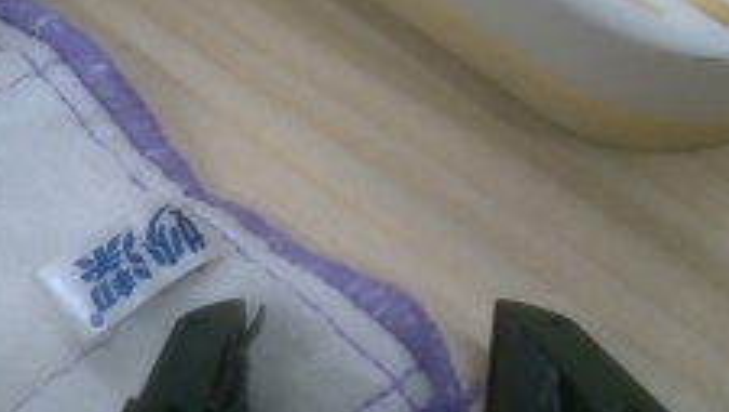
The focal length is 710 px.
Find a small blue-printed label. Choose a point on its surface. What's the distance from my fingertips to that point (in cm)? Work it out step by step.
Where the fingertips would meet: pixel (359, 349), depth ≈ 11.2 cm
Small blue-printed label: pixel (134, 257), depth ≈ 11.0 cm
Forward = object depth - fingertip depth = 11.0 - 11.2 = -0.2 cm
Right of the fingertips ≈ -3.5 cm
Down from the fingertips ≈ -1.4 cm
Straight-line distance = √(forward² + right² + down²) = √((-0.2)² + (-3.5)² + (-1.4)²) = 3.8 cm
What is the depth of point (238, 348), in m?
0.09
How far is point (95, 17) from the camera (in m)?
0.14
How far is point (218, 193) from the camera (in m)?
0.13
